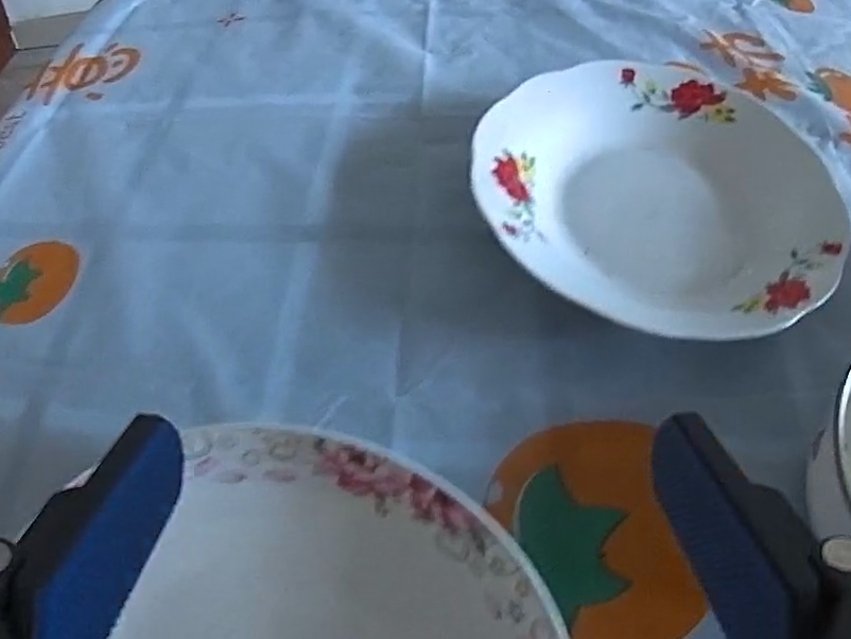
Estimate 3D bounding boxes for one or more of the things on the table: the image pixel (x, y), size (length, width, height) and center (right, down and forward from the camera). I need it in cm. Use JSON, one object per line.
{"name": "white floral plate", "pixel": [664, 201], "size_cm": [17.2, 16.3, 2.7], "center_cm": [11.3, -5.6, 28.2]}

